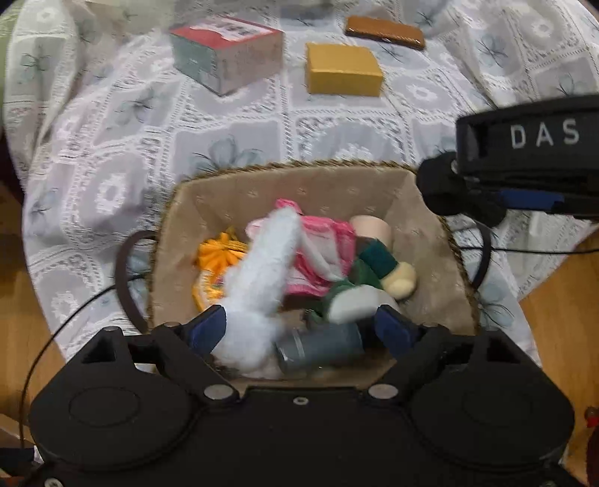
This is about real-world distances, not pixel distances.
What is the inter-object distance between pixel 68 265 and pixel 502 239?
1.881 feet

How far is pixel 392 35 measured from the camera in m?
0.367

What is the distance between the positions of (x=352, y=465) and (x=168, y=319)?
0.542 feet

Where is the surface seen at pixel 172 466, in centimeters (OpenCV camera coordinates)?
(-2.3, 4.0, 3.4)

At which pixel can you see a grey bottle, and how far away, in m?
(321, 346), 0.164 m

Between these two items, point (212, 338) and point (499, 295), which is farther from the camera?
point (499, 295)

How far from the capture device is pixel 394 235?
26.1 centimetres

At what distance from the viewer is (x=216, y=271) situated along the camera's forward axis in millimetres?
217

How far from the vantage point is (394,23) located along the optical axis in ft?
1.248

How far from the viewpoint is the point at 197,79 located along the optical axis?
0.932ft

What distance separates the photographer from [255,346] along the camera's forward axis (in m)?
0.152

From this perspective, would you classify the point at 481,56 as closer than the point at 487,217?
No

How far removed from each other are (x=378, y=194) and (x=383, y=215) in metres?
0.026

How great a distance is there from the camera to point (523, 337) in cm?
18.8

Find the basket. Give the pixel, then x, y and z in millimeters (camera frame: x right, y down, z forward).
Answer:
(299,187), at (-2, -49, 239)

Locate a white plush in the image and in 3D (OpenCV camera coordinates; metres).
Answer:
(261, 269), at (-0.024, 0.016, 0.169)

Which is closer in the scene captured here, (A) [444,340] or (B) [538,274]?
(A) [444,340]

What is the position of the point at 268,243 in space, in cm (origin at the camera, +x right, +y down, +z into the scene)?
(-2.1, -0.1, 17.6)

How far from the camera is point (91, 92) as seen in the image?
28.1 centimetres

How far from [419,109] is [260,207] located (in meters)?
0.213
